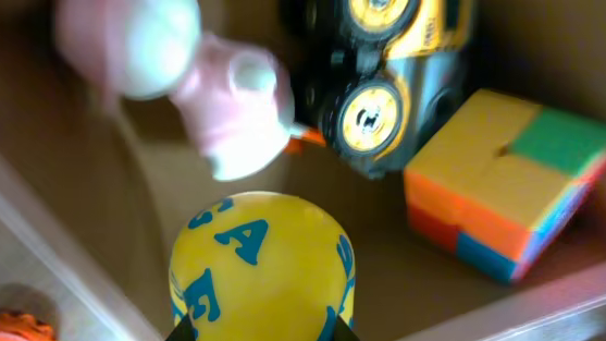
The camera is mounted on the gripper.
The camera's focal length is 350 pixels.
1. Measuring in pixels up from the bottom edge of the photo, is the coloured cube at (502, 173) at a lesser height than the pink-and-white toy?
Yes
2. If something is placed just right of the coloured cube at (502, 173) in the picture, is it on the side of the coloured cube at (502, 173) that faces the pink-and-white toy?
No
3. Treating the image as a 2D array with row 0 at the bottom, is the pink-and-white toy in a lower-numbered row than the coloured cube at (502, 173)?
No
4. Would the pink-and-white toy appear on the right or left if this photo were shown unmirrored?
Left
